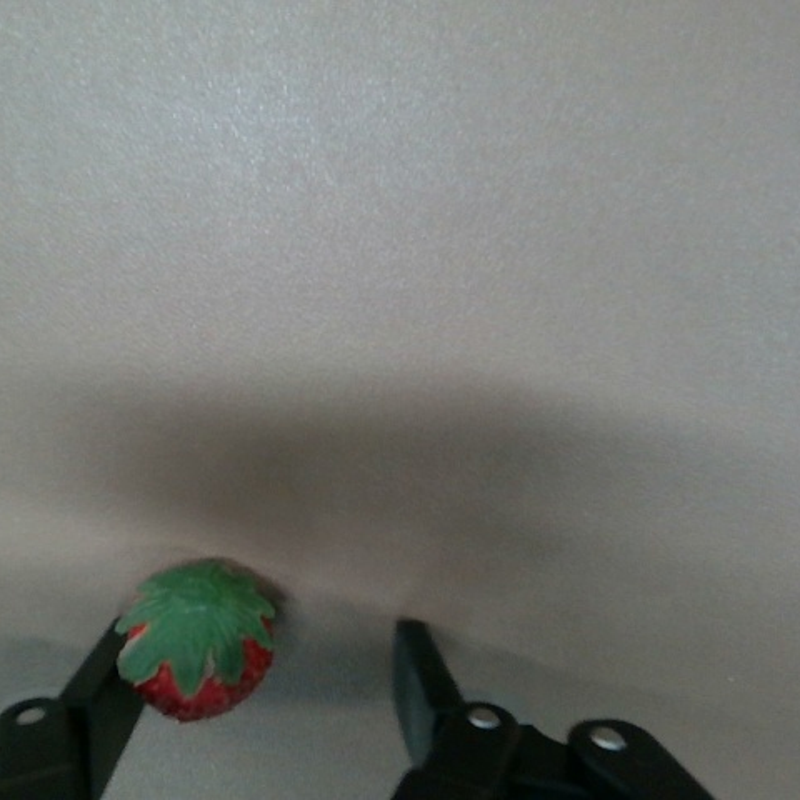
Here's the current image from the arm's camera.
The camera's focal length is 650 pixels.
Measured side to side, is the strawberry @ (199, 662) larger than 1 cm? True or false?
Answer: true
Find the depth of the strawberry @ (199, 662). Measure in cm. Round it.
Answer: 12 cm
